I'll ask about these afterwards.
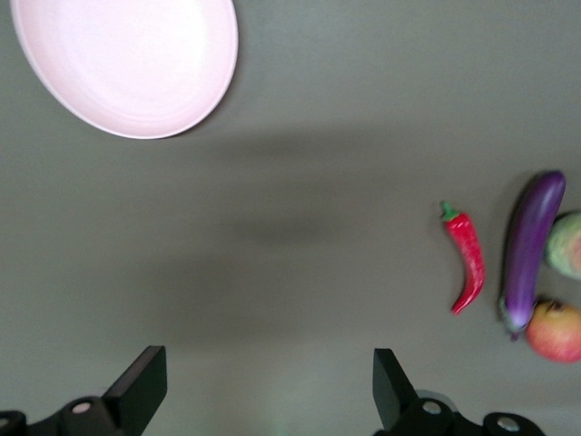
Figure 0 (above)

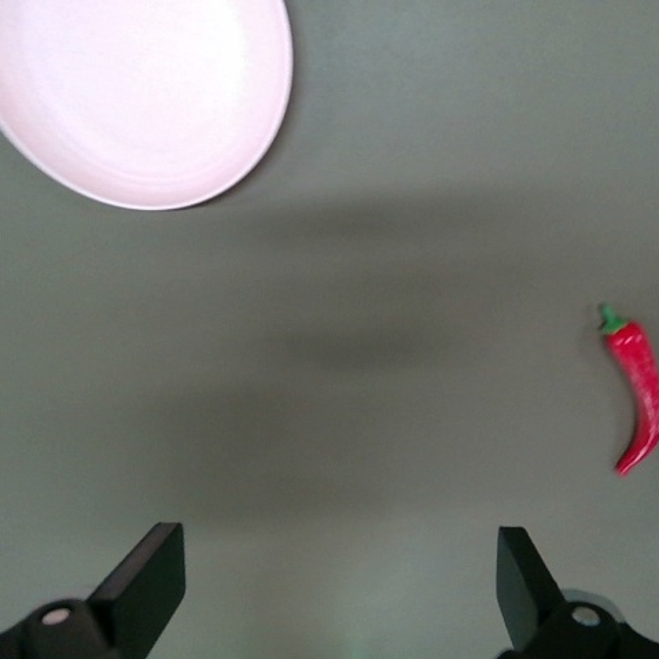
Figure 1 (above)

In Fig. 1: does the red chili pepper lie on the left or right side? Right.
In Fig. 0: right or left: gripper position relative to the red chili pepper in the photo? Left.
